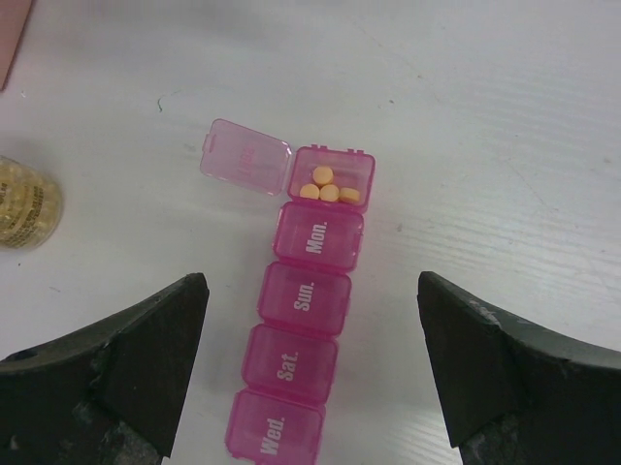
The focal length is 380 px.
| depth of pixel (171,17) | 23.8 cm |
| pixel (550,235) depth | 17.4 cm |
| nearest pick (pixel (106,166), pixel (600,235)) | Pixel (600,235) |
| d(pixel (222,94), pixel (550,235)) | 18.8 cm |
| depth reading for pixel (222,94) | 21.9 cm |
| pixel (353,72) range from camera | 20.9 cm |
